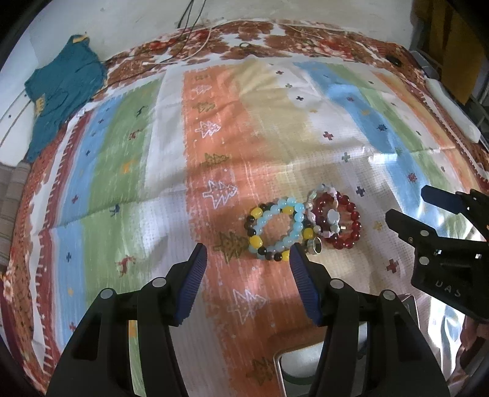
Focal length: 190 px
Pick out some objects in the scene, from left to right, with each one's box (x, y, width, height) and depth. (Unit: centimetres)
- light blue bead bracelet: [245, 197, 61, 64], 20.2 cm
- silver ring: [307, 237, 15, 18], 20.6 cm
- dark red bead bracelet: [312, 192, 50, 57], 20.6 cm

